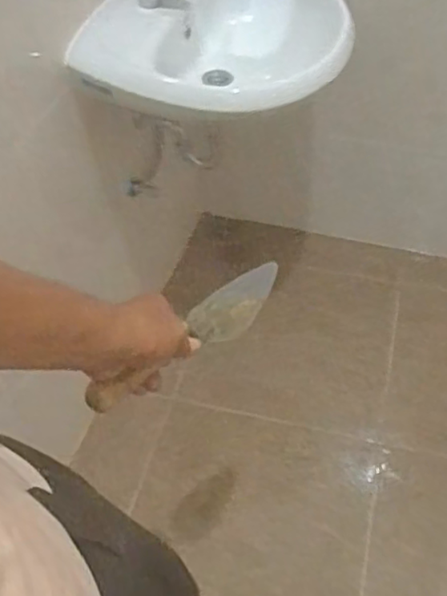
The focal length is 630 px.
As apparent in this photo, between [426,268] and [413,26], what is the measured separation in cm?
69.7

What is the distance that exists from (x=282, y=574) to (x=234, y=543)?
116 mm

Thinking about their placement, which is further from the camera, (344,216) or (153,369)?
(344,216)

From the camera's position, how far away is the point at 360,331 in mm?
1655

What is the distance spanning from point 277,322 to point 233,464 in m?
0.398

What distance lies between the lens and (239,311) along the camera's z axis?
72.4 centimetres

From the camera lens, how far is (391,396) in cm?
153.0

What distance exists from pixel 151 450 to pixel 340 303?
64.2 centimetres

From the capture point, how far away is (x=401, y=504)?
1.335 meters

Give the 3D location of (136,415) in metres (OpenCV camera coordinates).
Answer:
(-0.204, 0.277, 1.514)

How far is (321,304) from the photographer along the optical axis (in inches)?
67.48

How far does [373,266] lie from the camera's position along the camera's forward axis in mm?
1798

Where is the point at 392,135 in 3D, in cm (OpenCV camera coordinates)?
(43.8, -42.2, 158.6)

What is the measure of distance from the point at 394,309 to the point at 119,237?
0.762 meters

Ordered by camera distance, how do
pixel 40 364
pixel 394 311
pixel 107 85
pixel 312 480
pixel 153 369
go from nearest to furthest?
pixel 40 364, pixel 153 369, pixel 107 85, pixel 312 480, pixel 394 311

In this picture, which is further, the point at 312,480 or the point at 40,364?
the point at 312,480

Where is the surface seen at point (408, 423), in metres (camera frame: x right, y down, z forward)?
(0.436, 0.296, 1.480)

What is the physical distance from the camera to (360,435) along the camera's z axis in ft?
4.805

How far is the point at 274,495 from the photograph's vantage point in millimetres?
1383

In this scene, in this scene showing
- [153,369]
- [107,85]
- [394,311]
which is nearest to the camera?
[153,369]

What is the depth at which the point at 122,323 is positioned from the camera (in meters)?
0.518

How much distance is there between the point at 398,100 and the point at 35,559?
1457 mm

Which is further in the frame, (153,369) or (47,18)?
(47,18)
